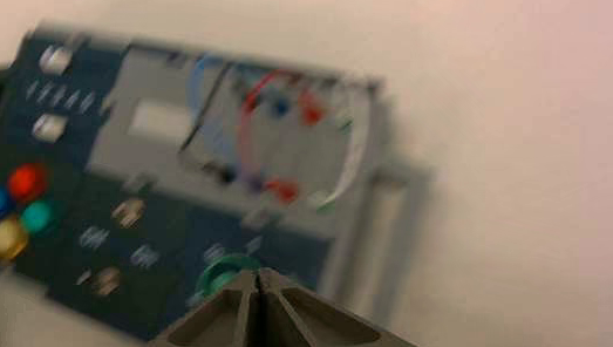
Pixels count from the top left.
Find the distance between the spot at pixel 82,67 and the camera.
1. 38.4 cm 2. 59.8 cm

1

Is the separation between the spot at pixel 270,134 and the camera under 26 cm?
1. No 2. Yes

1

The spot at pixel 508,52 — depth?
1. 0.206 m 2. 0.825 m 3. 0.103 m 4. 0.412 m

4

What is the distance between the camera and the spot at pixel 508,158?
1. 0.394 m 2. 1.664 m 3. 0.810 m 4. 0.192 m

1

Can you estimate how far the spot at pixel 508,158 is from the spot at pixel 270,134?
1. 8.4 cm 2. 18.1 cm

2

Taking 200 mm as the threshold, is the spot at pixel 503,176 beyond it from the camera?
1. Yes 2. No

1

